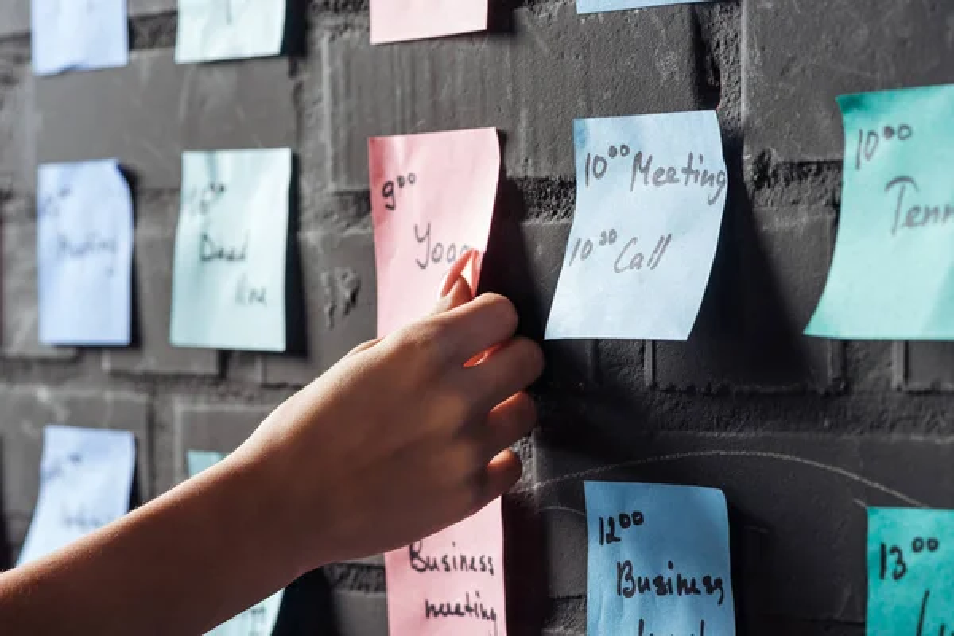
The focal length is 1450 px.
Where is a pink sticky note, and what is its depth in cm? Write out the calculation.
Position in the image: (428, 213)
Endpoints: (388, 333), (455, 131)
Size in pixels = sqrt((455 - 388)**2 + (333 - 131)**2) = 213 px
Real size ~ 7.7 cm
Distance = focal length * real size / size in pixels = 1450 * 7.7 / 213 = 52.4 cm
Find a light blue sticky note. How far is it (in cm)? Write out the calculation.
Position in the image: (641, 228)
Endpoints: (611, 337), (673, 113)
Size in pixels = sqrt((673 - 611)**2 + (337 - 113)**2) = 232 px
Real size ~ 7.8 cm
Distance = focal length * real size / size in pixels = 1450 * 7.8 / 232 = 48.8 cm
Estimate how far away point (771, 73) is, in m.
0.469
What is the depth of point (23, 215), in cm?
63.5
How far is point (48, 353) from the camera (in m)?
0.629
